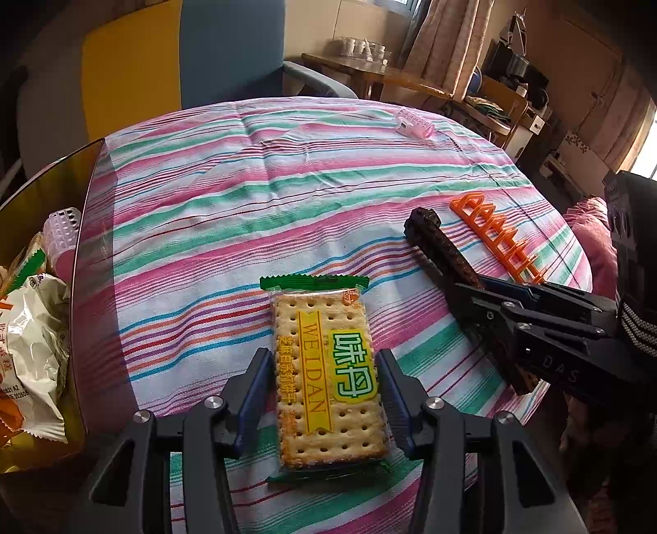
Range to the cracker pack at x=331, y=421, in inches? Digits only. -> 3.8
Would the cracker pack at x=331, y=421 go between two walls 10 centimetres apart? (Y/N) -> Y
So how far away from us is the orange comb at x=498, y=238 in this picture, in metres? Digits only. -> 0.205
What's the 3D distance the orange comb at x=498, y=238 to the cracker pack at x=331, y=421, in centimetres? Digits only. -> 22.9
